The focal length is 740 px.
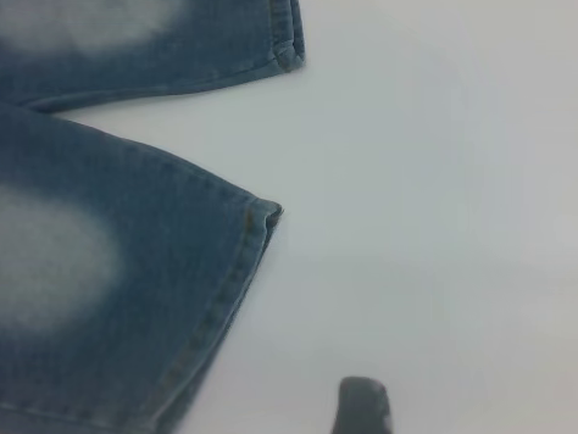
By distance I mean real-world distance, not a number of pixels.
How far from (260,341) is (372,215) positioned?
114 mm

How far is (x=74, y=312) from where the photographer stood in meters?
0.451

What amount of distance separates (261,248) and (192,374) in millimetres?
92

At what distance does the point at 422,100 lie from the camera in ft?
1.764

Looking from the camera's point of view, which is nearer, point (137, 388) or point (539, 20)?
point (137, 388)

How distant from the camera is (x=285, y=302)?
45.0 centimetres

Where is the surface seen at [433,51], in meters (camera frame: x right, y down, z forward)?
(0.109, -0.125, 0.564)

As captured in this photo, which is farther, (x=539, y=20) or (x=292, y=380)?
(x=539, y=20)

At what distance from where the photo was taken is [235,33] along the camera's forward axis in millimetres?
572

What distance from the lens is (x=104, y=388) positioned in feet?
1.386

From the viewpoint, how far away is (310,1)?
60.1 cm

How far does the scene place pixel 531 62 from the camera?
55.4cm

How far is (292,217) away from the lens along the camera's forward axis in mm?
485

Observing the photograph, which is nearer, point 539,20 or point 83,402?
point 83,402

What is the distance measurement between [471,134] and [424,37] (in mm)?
101

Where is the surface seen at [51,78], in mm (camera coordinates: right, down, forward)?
(-173, -101, 548)

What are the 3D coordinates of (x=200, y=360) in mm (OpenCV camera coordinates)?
(-51, 83, 429)

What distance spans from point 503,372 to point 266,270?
15.2 cm

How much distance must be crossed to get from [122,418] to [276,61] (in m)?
0.283

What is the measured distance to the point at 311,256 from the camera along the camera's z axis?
1.533 feet

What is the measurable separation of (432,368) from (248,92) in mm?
246
